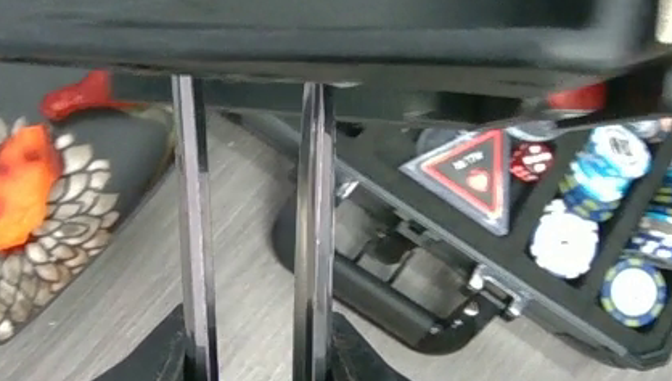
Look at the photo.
### Any idea how far the point at [568, 139] is from the point at [253, 16]? Answer in centimeters. Digits only.
37.7

### If you stretched a string from the point at [597, 187] straight to the point at [629, 296], how long would it be? Answer in centimeters. Digits only.
6.7

### What's the 3D distance the point at [491, 158] to the point at [491, 196]? Answer in centimeters. Digits only.
2.3

### Along the viewing direction, how far away is the point at [491, 196]? Answer in centimeters. Digits only.
41.6

### Farther one, the point at [253, 16] or the point at [629, 296]?
point at [629, 296]

### The point at [568, 139]: how much farther than the point at [335, 336]? Answer in centimeters. Digits only.
30.9

